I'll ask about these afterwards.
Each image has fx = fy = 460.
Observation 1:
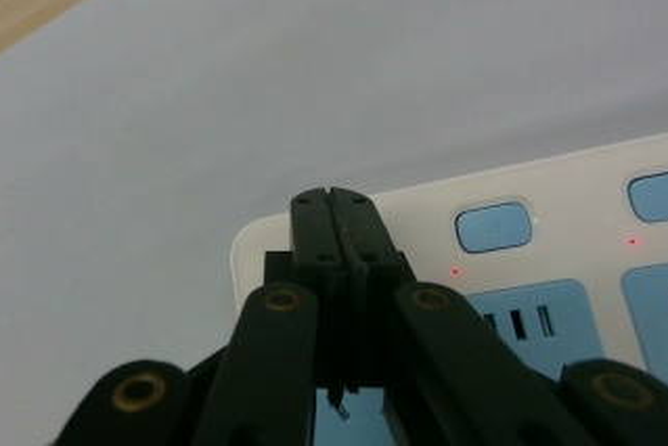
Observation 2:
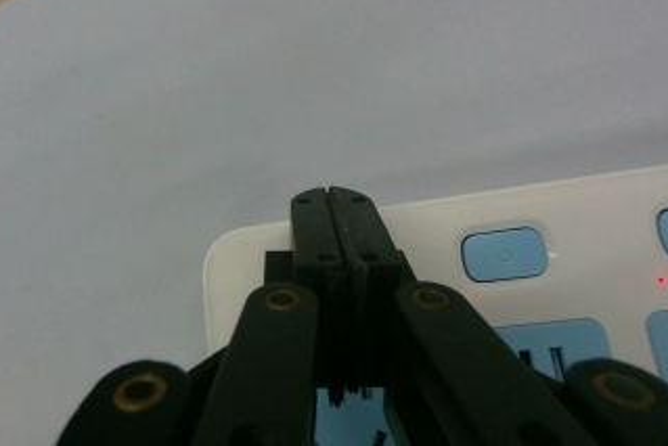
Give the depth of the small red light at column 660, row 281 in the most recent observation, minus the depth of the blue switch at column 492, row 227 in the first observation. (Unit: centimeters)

-2.2 centimeters

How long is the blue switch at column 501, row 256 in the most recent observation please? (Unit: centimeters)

1.8 centimeters

